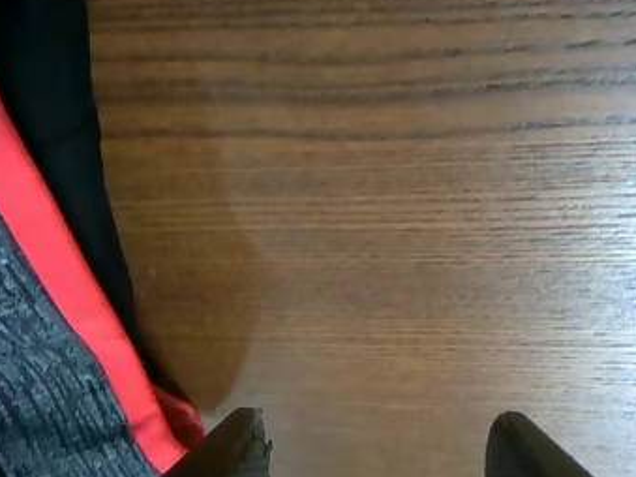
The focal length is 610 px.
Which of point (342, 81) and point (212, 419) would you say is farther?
point (212, 419)

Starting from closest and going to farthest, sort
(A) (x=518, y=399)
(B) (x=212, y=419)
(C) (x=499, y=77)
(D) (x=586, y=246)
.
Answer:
(C) (x=499, y=77) → (D) (x=586, y=246) → (A) (x=518, y=399) → (B) (x=212, y=419)

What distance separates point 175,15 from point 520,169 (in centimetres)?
9.2

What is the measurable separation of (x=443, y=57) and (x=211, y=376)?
5.55 inches

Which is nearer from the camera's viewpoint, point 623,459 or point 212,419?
point 623,459

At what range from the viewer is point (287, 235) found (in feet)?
0.581

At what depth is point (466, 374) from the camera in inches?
7.79

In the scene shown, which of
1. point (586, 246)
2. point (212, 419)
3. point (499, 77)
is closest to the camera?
point (499, 77)

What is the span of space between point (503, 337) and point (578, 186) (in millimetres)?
57

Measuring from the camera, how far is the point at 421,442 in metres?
0.223

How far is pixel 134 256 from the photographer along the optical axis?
193 millimetres

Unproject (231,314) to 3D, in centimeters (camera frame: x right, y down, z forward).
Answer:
(-2.7, 2.4, 20.1)

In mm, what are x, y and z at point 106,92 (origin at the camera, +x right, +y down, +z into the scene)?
(-54, -37, 161)

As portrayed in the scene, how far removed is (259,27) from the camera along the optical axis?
14.2 centimetres

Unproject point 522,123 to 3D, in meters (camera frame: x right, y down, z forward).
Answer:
(0.049, -0.028, 0.142)

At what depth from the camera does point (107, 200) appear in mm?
182

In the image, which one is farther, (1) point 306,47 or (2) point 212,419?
(2) point 212,419

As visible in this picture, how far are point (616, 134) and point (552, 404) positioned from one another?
101mm

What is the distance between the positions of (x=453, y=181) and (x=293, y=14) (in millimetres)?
57

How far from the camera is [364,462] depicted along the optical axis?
0.237 m

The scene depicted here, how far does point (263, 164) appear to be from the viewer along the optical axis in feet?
0.538

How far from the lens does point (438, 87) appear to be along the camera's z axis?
0.464 ft

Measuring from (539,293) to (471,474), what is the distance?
9.3 cm
